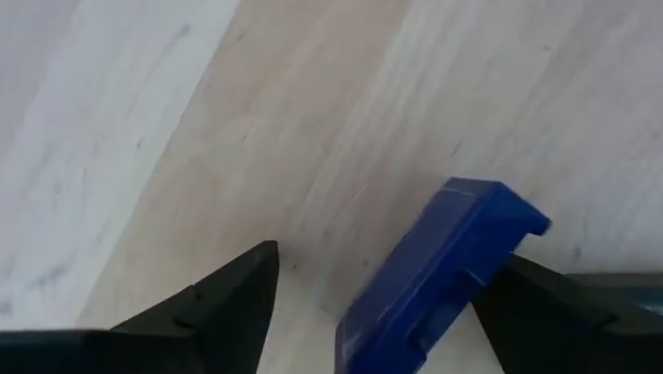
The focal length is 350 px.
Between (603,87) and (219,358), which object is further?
(603,87)

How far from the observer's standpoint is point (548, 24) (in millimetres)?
99

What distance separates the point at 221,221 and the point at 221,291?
0.041 metres

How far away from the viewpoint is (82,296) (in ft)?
0.375

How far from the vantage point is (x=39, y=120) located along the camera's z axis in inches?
4.36

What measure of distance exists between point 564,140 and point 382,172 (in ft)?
0.179

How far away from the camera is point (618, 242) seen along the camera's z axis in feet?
0.335

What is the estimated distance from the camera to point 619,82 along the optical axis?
0.324ft

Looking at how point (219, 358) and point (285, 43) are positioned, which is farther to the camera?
point (285, 43)

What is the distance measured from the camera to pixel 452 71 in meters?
0.102

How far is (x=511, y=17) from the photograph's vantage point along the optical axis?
9.9 centimetres

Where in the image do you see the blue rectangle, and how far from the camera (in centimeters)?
(436,278), 7.6 centimeters

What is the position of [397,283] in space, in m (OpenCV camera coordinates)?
(0.016, 0.024, 0.086)

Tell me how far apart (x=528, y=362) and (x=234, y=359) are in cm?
6.4

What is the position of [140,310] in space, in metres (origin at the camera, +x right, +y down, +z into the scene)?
(-0.063, 0.040, 0.113)

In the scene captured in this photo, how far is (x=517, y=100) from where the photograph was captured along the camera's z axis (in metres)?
0.101

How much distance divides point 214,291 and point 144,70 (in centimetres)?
7.5
